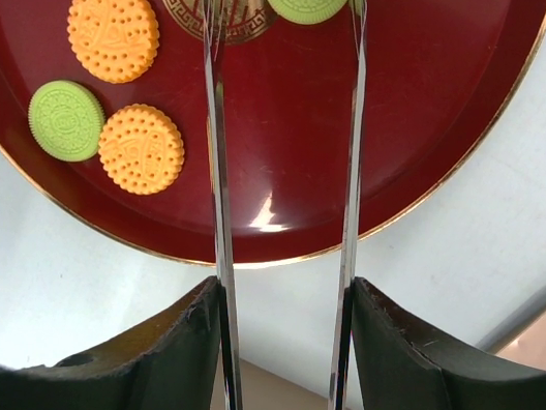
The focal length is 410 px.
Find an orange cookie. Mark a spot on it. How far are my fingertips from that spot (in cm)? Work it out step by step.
Where the fingertips would meet: at (285, 282), depth ≈ 14.9 cm
Orange cookie: at (113, 24), depth ≈ 20.3 cm
Forward = object depth − fingertip depth = 20.3 − 14.9 = 5.4 cm
Right of the fingertips ≈ -8.8 cm
Down from the fingertips ≈ -12.4 cm
Distance = √(forward² + right² + down²) = √(5.4² + (-8.8)² + (-12.4)²) = 16.1 cm
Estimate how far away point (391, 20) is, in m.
0.20
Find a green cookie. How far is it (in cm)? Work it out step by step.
Position in the image: (67, 119)
Edge pixels: (56, 157), (74, 83)
Apparent size = √((74 − 56)² + (157 − 83)²) = 76 px
Physical size ≈ 4.4 cm
Distance from the camera = focal length × physical size ÷ apparent size = 410 × 4.4 ÷ 76 = 23.7 cm
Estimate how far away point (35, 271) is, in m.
0.27
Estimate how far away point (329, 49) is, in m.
0.21
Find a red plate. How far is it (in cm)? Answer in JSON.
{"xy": [451, 48], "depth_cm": 19.9}
